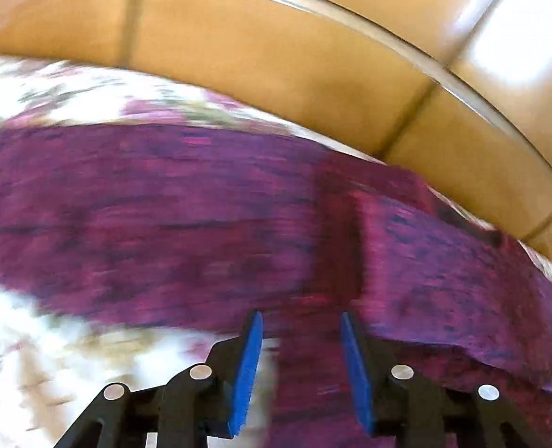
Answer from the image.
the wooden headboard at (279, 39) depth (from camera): 29.8 centimeters
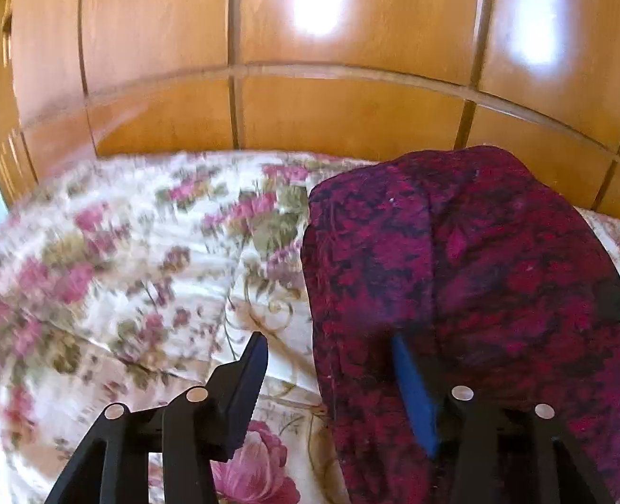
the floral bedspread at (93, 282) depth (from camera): 24.1 centimeters
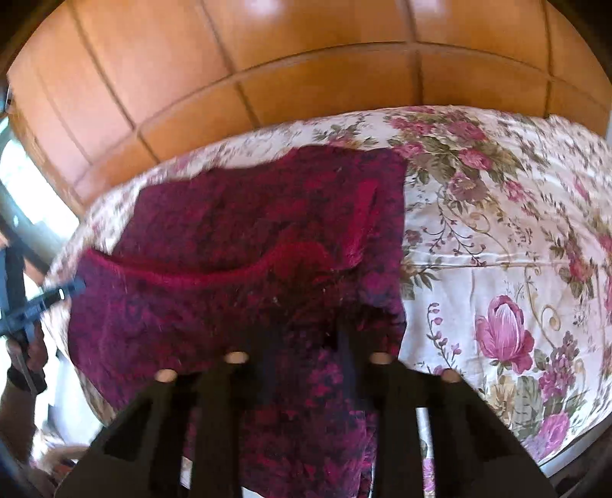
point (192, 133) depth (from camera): 50.6 centimeters
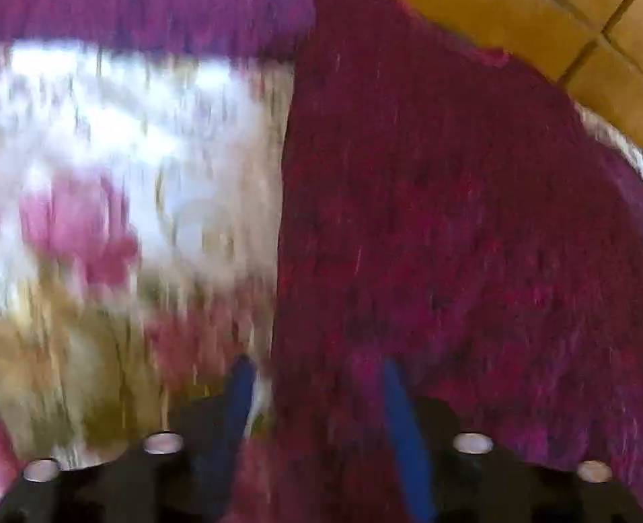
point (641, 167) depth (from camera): 66.5 centimeters
